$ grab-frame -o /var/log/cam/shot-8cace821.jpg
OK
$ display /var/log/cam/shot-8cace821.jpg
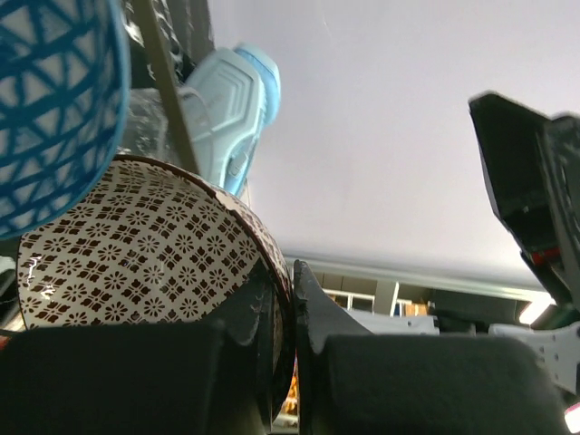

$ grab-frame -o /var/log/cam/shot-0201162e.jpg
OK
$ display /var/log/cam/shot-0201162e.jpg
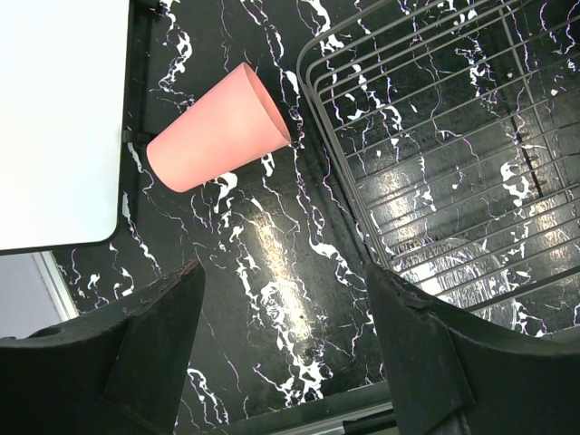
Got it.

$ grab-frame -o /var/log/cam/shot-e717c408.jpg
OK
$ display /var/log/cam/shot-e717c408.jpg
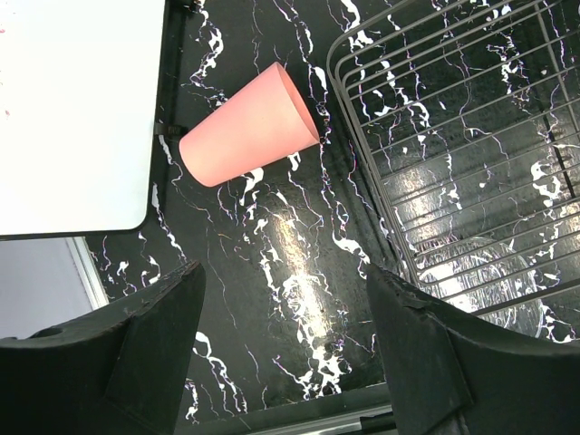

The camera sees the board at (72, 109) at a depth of 332mm.
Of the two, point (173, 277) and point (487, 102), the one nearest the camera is point (173, 277).
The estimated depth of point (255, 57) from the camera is 394mm.
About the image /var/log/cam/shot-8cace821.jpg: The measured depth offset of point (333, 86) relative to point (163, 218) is 381mm.
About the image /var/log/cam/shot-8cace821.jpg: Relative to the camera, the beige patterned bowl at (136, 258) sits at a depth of 175mm.
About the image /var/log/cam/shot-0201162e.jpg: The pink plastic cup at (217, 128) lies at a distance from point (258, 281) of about 185mm.
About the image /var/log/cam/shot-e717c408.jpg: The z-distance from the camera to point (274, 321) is 433mm.
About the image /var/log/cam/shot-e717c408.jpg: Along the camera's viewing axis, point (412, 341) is 94mm out.
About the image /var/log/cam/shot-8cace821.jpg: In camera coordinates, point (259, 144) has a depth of 642mm.
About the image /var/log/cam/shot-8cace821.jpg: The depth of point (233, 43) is 519mm.
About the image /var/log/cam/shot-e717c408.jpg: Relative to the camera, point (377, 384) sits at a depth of 426mm.
